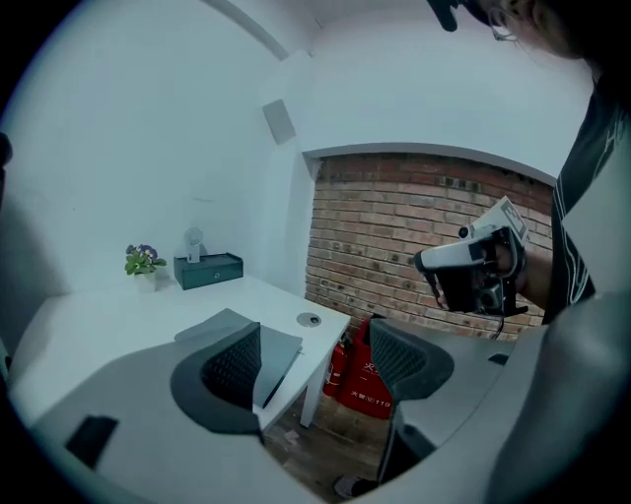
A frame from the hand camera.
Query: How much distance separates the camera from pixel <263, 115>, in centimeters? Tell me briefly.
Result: Pixel <263, 115> is at a depth of 61 cm.
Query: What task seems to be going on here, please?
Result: A person seems to be holding up a handheld device beside a desk.
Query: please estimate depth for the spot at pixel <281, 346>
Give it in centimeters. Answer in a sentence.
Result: The distance from the camera to the spot at pixel <281, 346> is 25 cm.
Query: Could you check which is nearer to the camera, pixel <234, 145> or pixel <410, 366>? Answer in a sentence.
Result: Between pixel <234, 145> and pixel <410, 366>, the one closer to the camera is pixel <410, 366>.
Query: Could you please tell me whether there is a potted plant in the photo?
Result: Yes, there is.
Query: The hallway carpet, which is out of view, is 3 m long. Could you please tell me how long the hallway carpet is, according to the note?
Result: 3 m
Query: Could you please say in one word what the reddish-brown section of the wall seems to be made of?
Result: Brick
